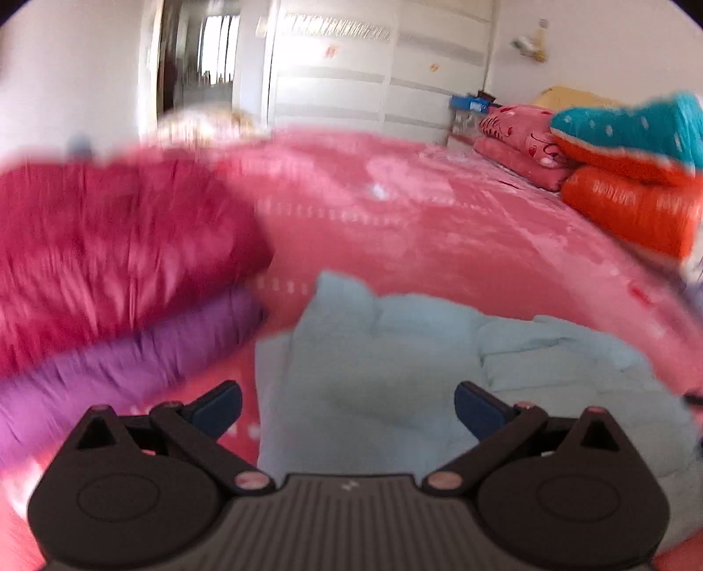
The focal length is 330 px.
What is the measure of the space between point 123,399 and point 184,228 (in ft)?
0.40

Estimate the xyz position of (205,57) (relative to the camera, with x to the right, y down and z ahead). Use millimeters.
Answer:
(-1296, -2223, 2060)

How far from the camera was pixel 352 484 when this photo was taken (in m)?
0.06

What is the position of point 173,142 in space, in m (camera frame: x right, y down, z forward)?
(-0.478, -0.443, 0.706)

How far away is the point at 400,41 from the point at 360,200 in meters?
2.03

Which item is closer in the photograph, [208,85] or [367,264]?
[367,264]

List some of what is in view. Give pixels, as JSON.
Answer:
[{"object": "pale blue garment", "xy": [395, 374]}]

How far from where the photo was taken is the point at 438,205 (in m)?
0.58

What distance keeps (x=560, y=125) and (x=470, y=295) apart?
0.88 meters

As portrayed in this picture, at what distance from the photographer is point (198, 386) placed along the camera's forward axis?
0.22 m

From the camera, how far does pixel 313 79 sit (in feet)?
5.95

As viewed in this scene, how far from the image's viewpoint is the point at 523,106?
107.5 cm

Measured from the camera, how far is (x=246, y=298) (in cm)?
22.9

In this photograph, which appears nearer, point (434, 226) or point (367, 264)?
point (367, 264)

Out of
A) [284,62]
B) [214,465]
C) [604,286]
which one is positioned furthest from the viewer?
[284,62]

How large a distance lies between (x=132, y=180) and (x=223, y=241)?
132mm

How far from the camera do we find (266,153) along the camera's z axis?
728 millimetres

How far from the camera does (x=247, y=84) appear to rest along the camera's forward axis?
1900mm
